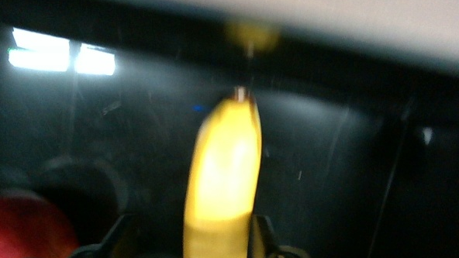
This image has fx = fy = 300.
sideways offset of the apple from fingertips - left by 0.081 m
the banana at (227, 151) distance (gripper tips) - 0.060 m
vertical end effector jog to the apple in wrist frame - up by 0.023 m
